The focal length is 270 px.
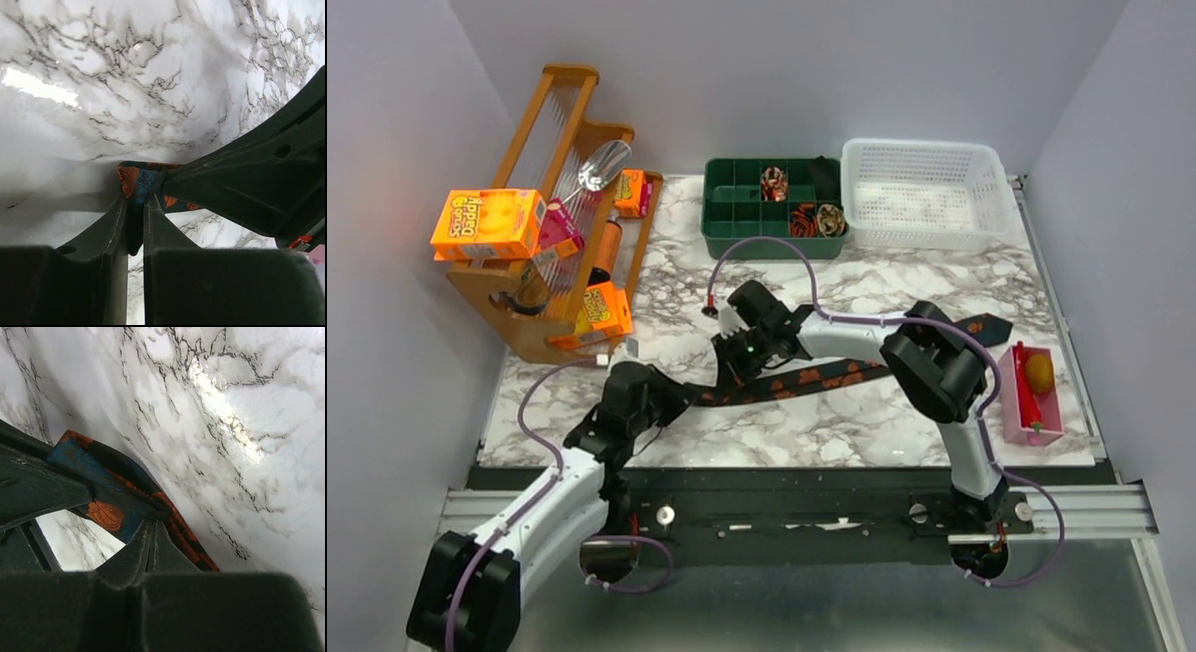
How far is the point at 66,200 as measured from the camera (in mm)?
143

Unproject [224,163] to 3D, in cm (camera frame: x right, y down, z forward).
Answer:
(3.8, 0.1, 16.4)

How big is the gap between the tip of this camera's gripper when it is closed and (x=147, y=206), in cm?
3.0

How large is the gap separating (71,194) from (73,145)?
0.028m

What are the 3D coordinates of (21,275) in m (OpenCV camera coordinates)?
(-0.017, 0.014, 0.031)

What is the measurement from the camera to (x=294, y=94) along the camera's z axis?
0.374 m

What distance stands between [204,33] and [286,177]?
12.2cm

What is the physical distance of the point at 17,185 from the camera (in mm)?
122

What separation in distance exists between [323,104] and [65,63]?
135mm

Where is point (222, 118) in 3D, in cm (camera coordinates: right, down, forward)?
(5.5, -4.1, 24.6)

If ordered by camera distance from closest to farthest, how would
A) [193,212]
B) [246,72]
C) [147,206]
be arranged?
[147,206]
[193,212]
[246,72]

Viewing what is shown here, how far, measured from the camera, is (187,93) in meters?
0.201

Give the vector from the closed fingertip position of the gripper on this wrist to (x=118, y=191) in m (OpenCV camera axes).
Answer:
(-0.015, -0.002, 0.022)

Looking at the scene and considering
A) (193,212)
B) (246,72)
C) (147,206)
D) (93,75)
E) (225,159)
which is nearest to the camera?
(147,206)

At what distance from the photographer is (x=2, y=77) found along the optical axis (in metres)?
0.109

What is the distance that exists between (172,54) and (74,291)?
170 mm

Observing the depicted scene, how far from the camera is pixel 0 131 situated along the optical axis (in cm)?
11.2

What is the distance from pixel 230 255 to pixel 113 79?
0.136m

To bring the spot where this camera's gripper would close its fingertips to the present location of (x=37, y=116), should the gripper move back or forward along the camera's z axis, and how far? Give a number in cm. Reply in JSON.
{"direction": "back", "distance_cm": 2.6}

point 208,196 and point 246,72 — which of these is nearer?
point 208,196

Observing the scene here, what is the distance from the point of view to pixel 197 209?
0.240 metres

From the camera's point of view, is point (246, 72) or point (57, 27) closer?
point (57, 27)

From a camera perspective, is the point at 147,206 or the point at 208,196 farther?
the point at 208,196

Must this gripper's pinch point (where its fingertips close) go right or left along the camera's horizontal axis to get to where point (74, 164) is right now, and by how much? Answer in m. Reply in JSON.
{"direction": "left", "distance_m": 0.034}

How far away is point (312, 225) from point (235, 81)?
0.149 m

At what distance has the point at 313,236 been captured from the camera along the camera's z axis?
0.161 metres

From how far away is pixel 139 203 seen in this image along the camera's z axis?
0.136 meters
